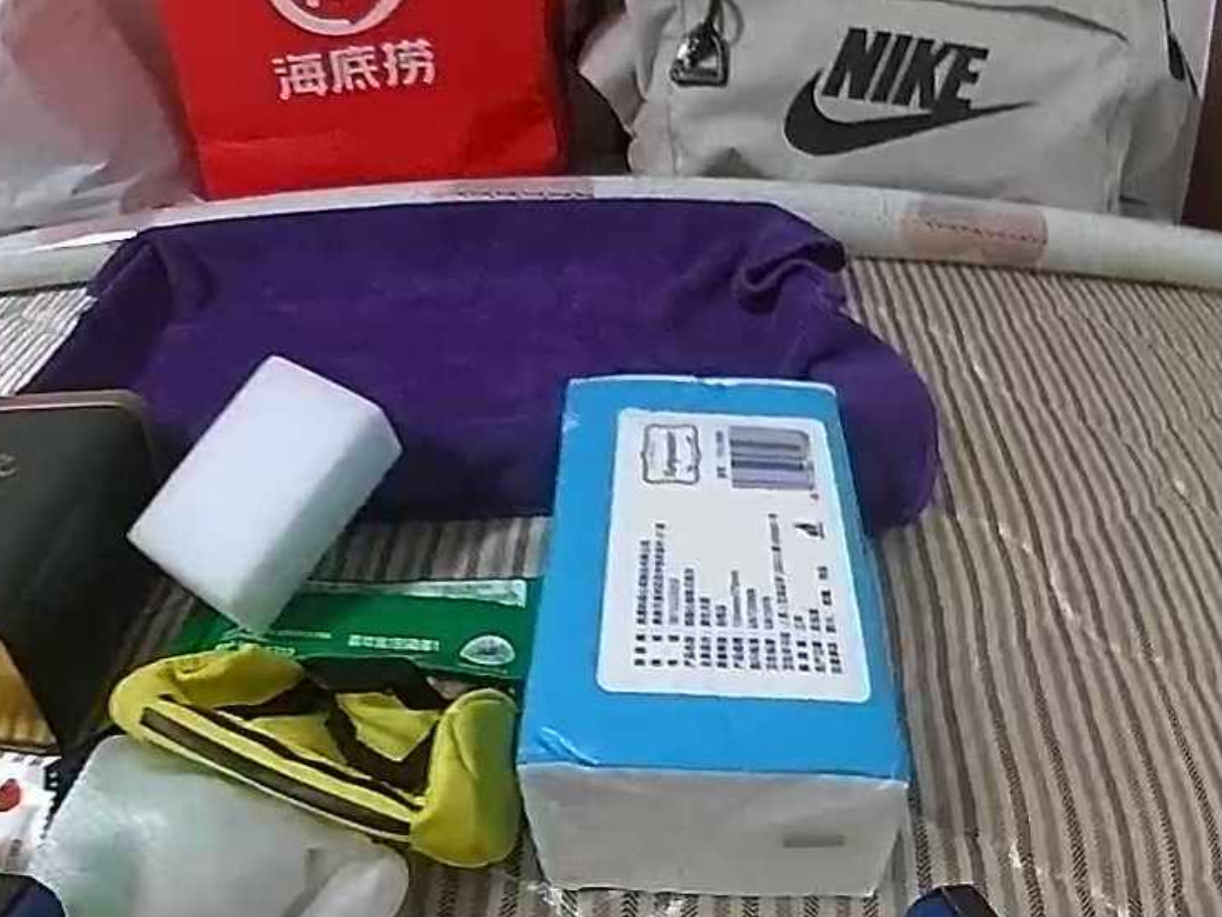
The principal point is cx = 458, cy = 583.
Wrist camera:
**xyz of the blue tissue pack relative to the camera, in cm, axes x forward, y right, z up.**
(22.3, 5.2, -2.8)

**xyz of the grey pouch relative to the camera, in cm, axes x forward, y right, z up.**
(47.4, 15.9, 29.8)

